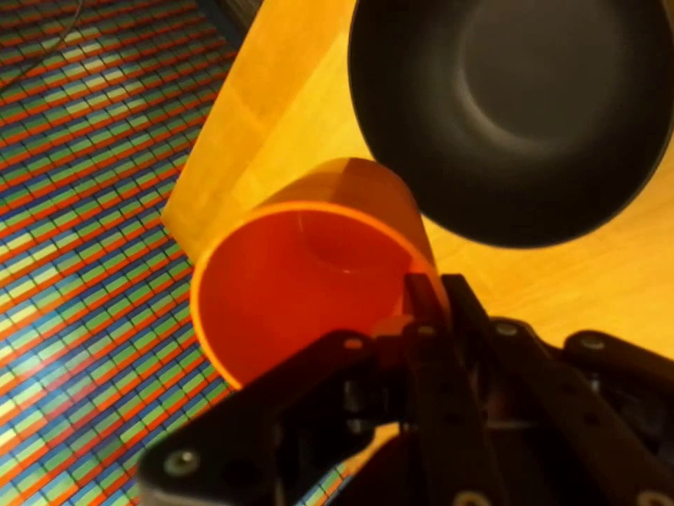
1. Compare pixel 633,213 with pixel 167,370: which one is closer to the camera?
pixel 633,213
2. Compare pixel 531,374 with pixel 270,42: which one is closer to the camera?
pixel 531,374
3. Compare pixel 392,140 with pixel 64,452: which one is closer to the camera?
pixel 392,140
